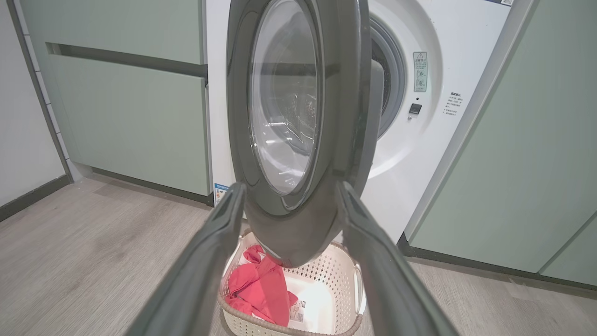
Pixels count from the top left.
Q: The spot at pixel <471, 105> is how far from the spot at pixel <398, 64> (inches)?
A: Approximately 7.2 inches
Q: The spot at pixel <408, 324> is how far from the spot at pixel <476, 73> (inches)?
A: Approximately 22.0 inches
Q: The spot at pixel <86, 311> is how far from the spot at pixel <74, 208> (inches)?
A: Approximately 17.2 inches
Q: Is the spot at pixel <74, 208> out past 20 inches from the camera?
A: Yes
